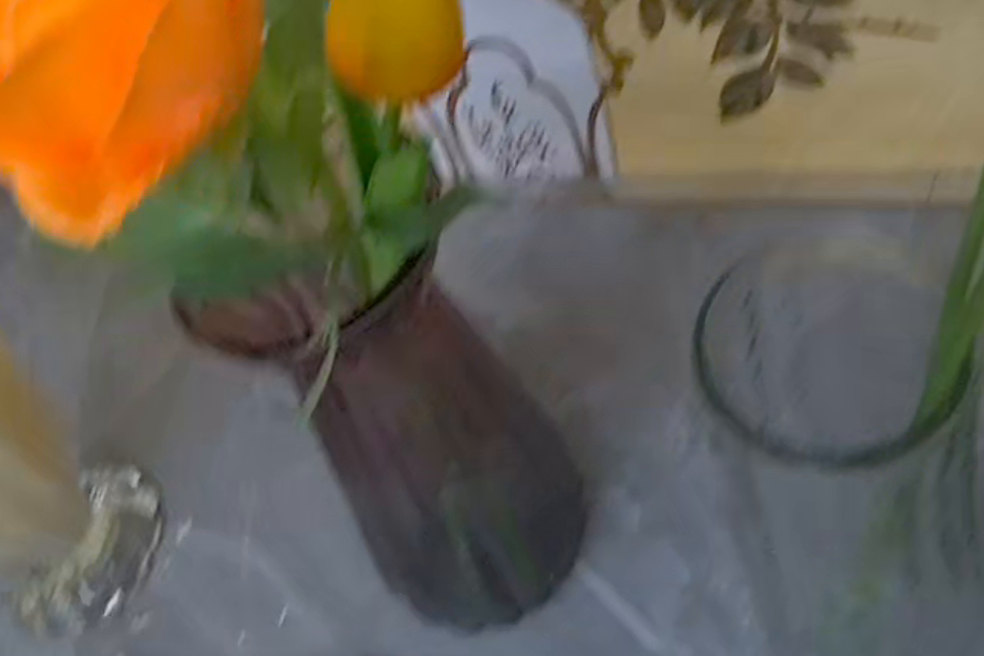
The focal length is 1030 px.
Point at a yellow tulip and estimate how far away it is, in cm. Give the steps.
Position in the image: (394, 3)
Endpoints: (327, 17), (459, 1)
Span in pixels = √((459 − 327)² + (17 − 1)²) = 133 px
Physical span ≈ 3.2 cm
Depth = focal length × physical span / span in pixels = 1030 × 3.2 / 133 = 24.8 cm
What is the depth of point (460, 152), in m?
0.660
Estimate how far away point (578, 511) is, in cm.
47.1
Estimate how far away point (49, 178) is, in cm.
15.8
